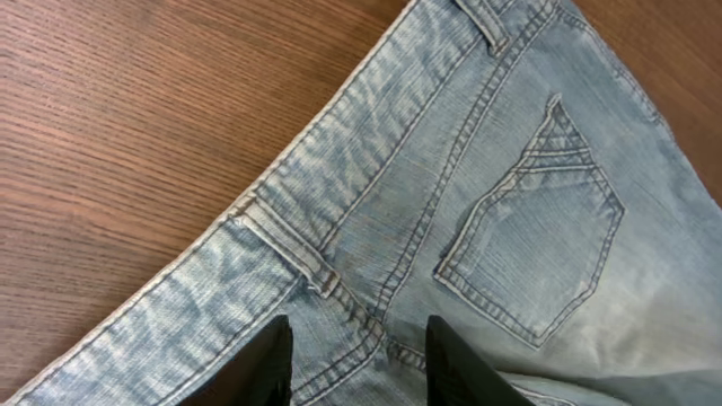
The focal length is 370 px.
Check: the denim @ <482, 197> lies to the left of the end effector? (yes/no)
No
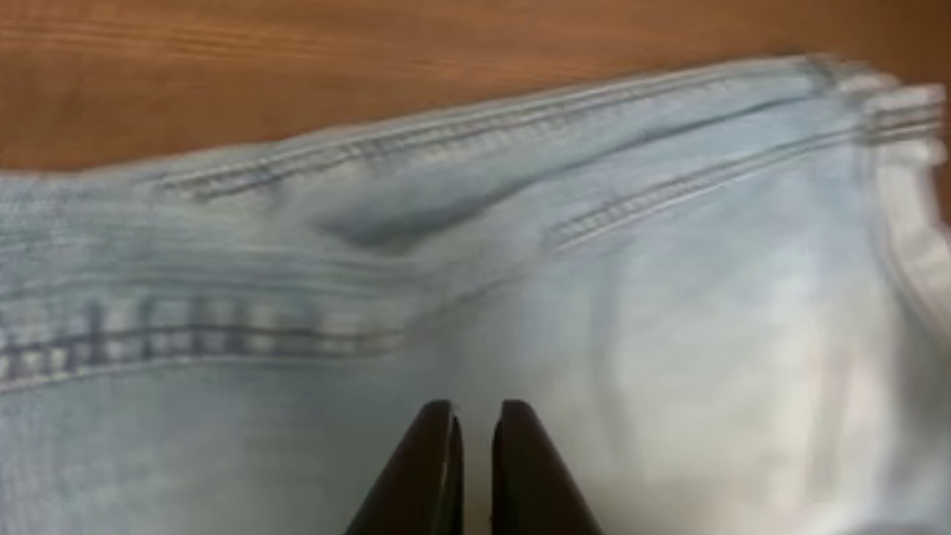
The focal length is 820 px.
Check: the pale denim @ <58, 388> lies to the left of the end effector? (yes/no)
Yes
